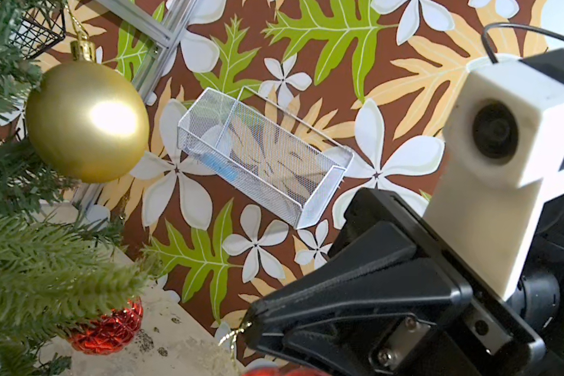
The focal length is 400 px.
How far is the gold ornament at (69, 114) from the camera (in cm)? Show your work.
Real size ≈ 5.2 cm
Edge pixels: (32, 144), (119, 74)
Apparent size = sqrt((119 - 32)^2 + (144 - 74)^2) = 112 px
Depth = focal length * real size / apparent size = 400 * 5.2 / 112 = 18.6 cm
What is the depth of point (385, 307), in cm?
15.2
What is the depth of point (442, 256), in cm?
17.5
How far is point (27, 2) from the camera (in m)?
0.19
